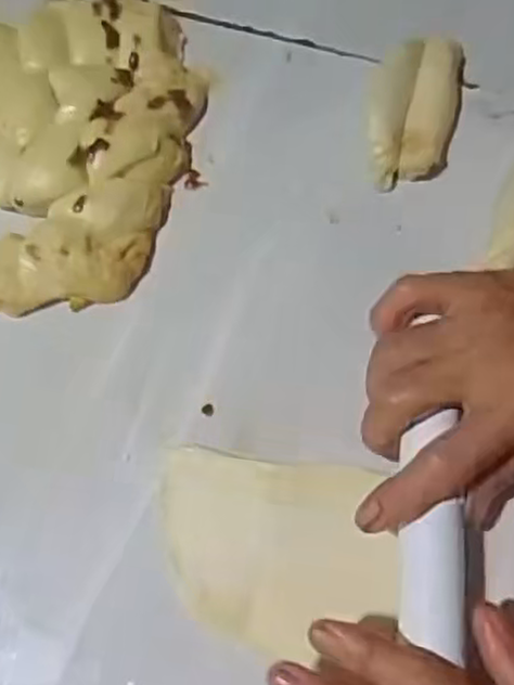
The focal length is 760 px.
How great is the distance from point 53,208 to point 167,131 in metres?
0.075

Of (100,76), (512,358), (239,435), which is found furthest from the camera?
(100,76)

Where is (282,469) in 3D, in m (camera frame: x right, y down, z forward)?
(0.011, 0.061, 0.367)

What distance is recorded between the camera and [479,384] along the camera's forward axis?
1.052 ft

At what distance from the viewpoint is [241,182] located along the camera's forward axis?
17.12 inches

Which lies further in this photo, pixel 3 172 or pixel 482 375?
pixel 3 172

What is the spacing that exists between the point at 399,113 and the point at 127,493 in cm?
24.4

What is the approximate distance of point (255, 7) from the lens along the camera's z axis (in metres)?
0.553

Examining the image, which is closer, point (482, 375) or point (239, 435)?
point (482, 375)

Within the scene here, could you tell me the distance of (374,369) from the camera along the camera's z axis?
34.0 cm

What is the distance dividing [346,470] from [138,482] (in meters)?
0.100

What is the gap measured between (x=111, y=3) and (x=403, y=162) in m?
0.198

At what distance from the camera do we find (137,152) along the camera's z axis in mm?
404

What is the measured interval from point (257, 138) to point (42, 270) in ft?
0.474

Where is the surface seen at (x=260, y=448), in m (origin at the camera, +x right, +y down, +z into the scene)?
(0.001, 0.051, 0.371)

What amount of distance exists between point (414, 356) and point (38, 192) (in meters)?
0.214

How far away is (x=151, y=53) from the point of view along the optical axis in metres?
0.437

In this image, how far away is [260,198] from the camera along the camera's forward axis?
0.440 m

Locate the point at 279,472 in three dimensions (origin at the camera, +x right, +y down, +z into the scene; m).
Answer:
(0.010, 0.062, 0.367)

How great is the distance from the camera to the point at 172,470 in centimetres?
36.3

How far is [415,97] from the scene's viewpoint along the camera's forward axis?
0.423 m

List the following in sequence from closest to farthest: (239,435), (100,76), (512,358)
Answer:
(512,358) < (239,435) < (100,76)
